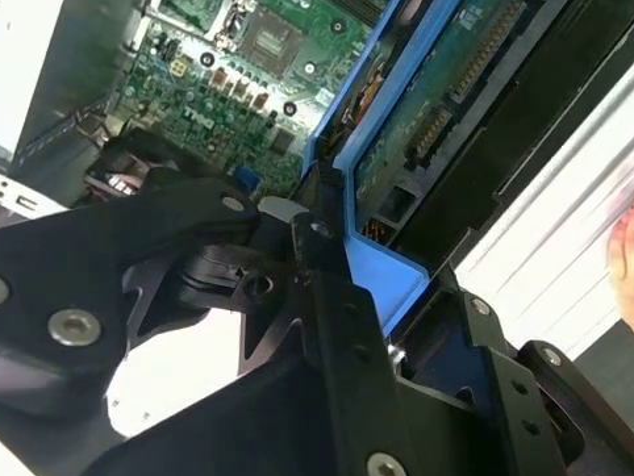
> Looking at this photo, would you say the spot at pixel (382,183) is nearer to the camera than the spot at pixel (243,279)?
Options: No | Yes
No
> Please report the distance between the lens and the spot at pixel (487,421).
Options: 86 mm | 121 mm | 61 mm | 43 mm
86 mm
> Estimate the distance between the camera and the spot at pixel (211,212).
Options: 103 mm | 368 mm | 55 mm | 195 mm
103 mm
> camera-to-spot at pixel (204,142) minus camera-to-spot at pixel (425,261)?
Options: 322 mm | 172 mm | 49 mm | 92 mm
322 mm
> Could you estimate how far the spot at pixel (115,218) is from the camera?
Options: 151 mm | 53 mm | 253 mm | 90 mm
90 mm
